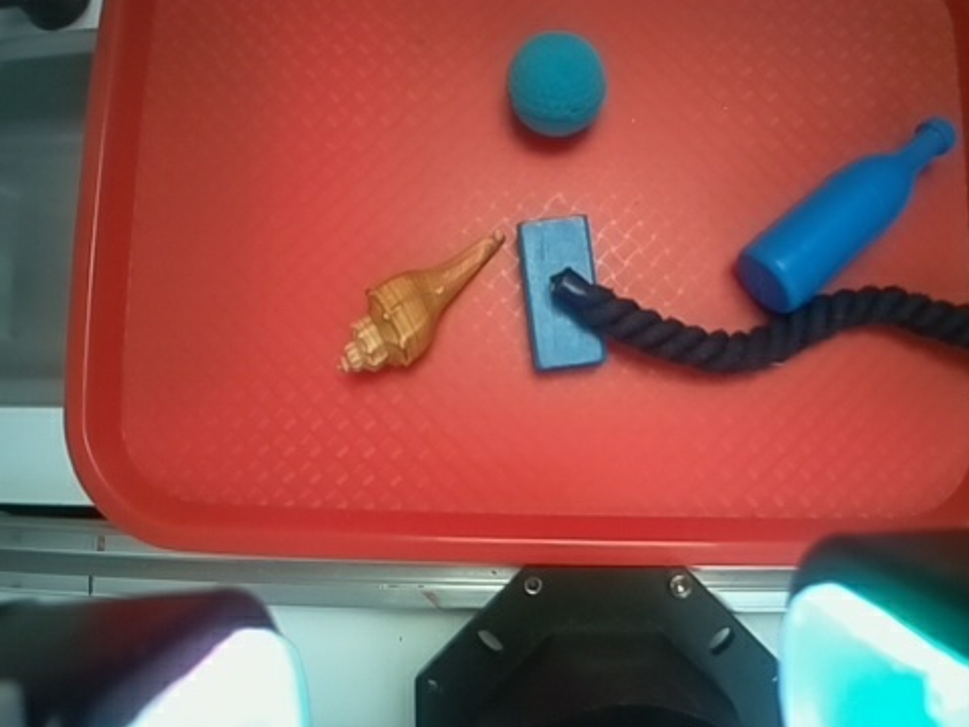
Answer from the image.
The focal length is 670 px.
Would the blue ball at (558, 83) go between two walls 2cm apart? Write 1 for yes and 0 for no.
0

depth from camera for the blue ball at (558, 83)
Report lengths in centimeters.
26.0cm

